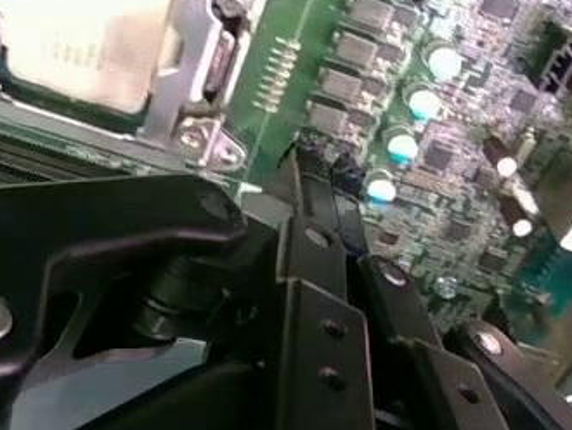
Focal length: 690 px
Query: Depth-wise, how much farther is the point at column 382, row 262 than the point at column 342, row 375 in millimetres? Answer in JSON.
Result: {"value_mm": 48}
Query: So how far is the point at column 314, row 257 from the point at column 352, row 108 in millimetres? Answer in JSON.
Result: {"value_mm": 91}
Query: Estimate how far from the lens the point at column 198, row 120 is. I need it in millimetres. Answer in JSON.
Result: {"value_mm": 194}
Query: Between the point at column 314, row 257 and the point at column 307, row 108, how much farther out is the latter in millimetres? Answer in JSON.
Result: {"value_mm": 83}
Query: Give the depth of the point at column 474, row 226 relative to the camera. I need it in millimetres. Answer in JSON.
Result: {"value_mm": 218}
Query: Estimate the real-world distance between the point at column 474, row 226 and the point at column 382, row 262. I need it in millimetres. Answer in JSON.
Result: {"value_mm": 96}
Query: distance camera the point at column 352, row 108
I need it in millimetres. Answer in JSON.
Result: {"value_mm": 196}
